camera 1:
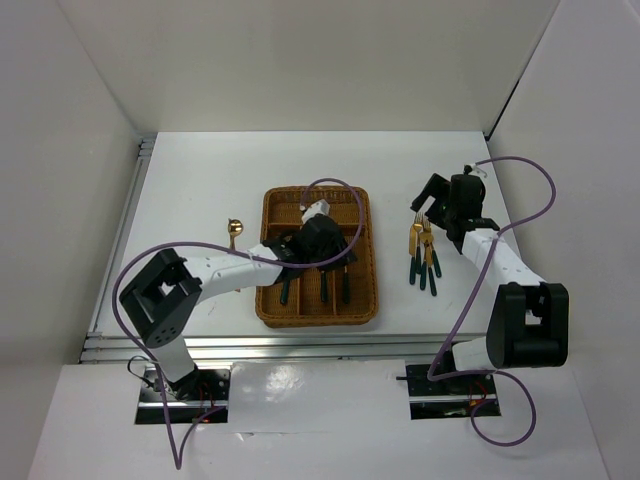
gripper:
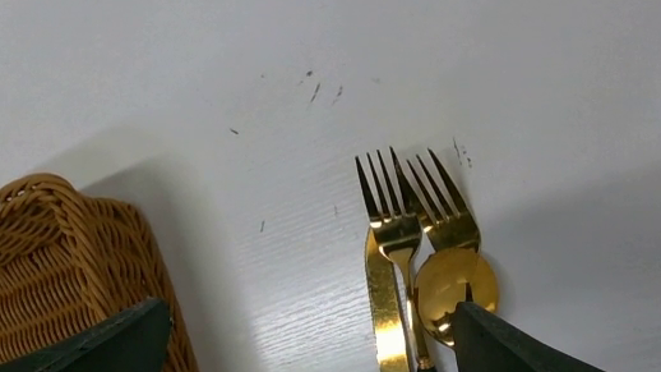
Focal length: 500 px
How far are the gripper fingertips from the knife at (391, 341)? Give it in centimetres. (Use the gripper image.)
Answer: 11.9
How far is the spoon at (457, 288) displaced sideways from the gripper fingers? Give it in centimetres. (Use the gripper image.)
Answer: right by 6.8
